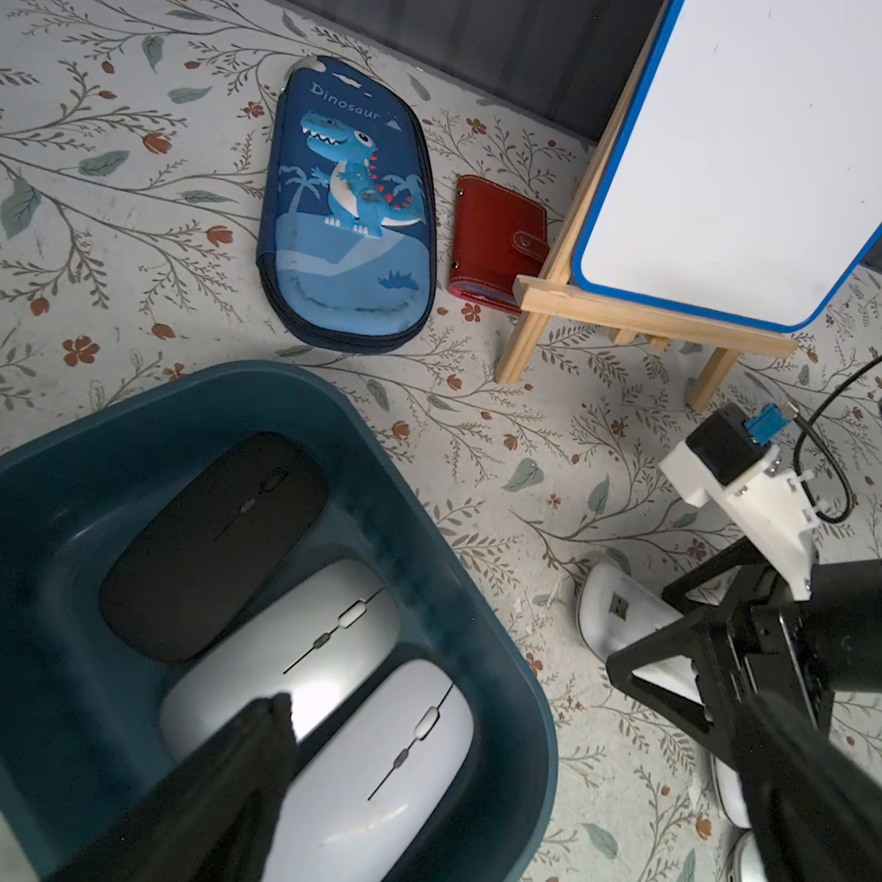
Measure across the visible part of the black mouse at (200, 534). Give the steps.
Physical size: about 5.6 cm
Edge pixels: (168, 505), (259, 588)
Size in the image = sqrt((259 - 168)^2 + (588 - 505)^2) = 123 px
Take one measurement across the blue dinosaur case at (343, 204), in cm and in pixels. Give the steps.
Physical size: about 10.8 cm
Edge pixels: (264, 196), (434, 214)
Size in the image = sqrt((434 - 264)^2 + (214 - 196)^2) = 171 px
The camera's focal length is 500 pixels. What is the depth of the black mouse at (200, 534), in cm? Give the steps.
Distance = focal length * physical size / size in the image = 500 * 5.6 / 123 = 22.8 cm
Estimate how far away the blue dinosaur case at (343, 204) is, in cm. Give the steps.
Distance = focal length * physical size / size in the image = 500 * 10.8 / 171 = 31.6 cm
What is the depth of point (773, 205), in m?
0.304
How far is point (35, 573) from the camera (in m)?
0.214
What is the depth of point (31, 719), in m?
0.179
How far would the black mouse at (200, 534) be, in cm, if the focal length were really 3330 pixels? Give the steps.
Distance = focal length * physical size / size in the image = 3330 * 5.6 / 123 = 151.6 cm
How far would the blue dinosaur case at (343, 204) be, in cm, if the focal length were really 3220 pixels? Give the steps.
Distance = focal length * physical size / size in the image = 3220 * 10.8 / 171 = 203.4 cm
